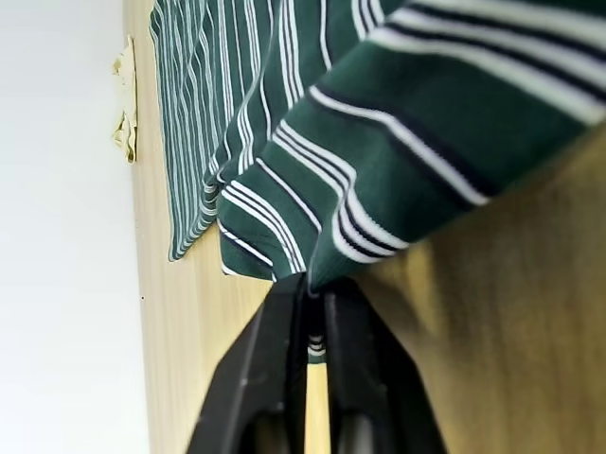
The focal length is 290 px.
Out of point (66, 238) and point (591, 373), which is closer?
point (591, 373)

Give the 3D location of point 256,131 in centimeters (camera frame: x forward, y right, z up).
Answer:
(14.8, -2.7, 5.9)

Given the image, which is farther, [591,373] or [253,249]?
[253,249]

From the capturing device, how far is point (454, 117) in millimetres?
65

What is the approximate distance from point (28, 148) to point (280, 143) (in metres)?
0.722

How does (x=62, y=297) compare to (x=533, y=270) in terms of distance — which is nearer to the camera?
(x=533, y=270)

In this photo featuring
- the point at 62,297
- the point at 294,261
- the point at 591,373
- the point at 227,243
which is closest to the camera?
the point at 591,373

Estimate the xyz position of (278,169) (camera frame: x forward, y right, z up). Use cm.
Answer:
(11.6, -1.2, 3.1)

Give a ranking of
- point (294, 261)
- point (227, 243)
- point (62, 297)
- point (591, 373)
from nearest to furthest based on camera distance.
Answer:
1. point (591, 373)
2. point (294, 261)
3. point (227, 243)
4. point (62, 297)

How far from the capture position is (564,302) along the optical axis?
0.221 ft

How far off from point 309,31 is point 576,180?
0.094 m

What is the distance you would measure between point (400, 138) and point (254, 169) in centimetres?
7.7

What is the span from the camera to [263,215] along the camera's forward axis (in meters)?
0.131

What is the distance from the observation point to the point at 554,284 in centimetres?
6.9

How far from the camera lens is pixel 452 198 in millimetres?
69

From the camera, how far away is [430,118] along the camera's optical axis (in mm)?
68

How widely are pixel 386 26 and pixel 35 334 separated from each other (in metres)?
0.746

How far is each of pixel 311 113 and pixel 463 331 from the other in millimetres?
81

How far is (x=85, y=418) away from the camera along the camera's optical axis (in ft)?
1.899

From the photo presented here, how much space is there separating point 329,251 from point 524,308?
2.02 inches

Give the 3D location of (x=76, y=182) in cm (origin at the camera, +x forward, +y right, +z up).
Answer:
(60.7, -49.3, 13.4)

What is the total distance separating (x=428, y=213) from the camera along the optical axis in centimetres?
7.2

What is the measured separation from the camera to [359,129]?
0.083 metres
